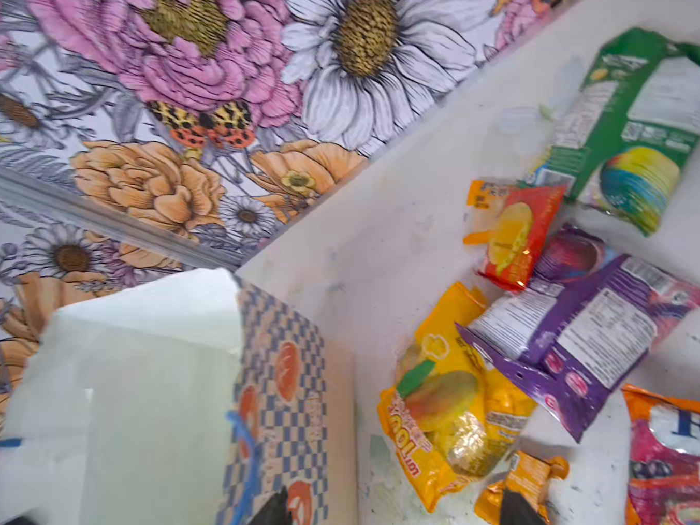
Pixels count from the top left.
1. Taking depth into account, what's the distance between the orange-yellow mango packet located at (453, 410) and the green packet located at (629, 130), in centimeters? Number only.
27.6
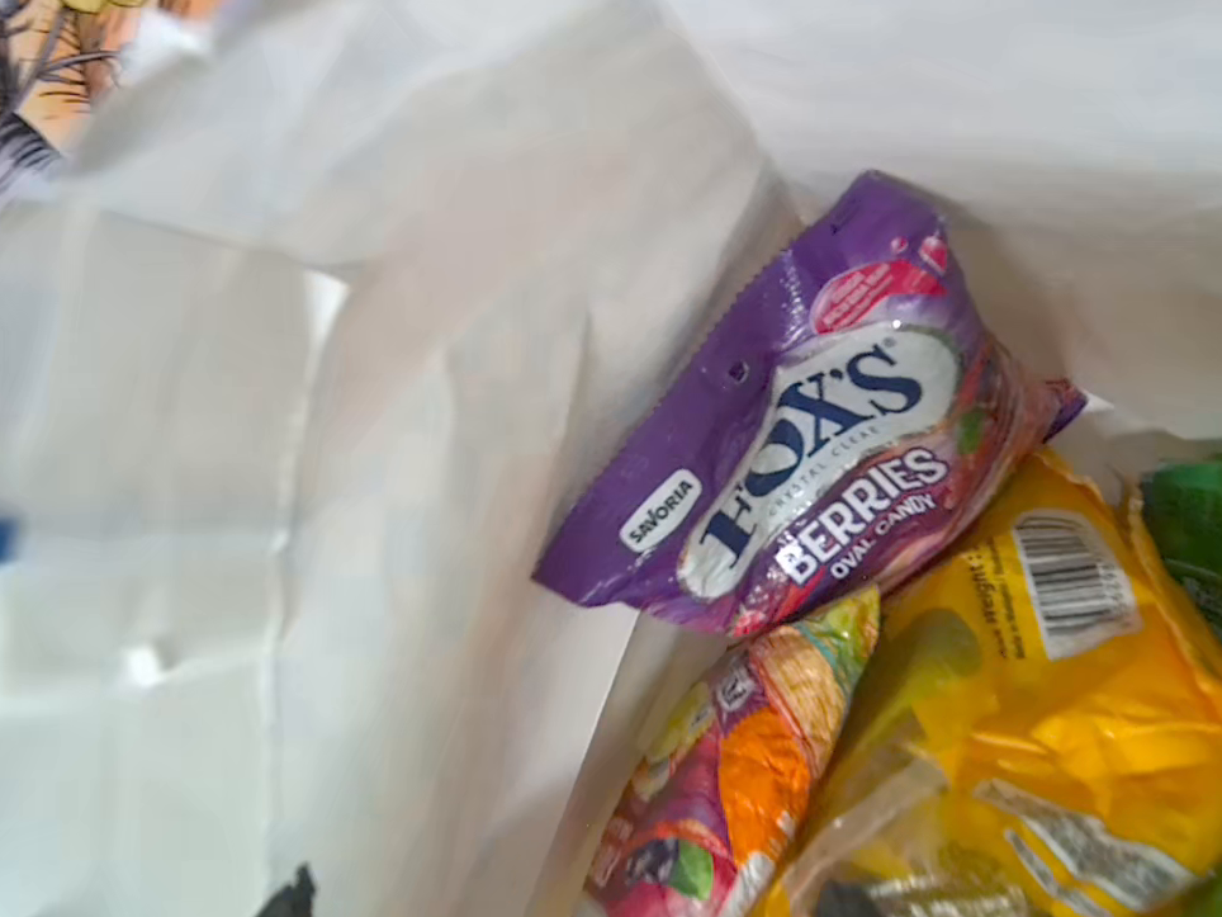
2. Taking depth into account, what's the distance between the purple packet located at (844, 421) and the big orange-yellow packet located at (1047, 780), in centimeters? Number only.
8.6
